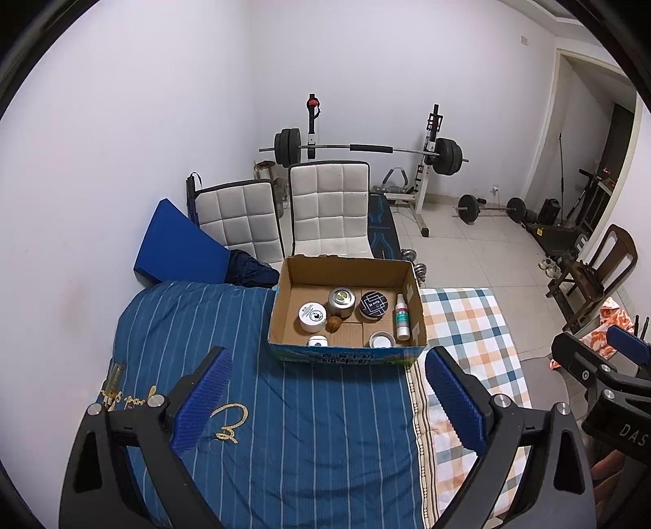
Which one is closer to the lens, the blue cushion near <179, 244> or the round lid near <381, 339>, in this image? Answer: That's the round lid.
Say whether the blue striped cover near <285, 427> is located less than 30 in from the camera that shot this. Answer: Yes
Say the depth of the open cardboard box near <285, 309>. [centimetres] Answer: I'd say 60.9 cm.
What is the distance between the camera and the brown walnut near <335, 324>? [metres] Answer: Estimated at 0.593 m.
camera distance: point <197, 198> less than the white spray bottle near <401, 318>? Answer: No
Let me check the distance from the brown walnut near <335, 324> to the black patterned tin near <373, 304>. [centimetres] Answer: About 10.9 cm.
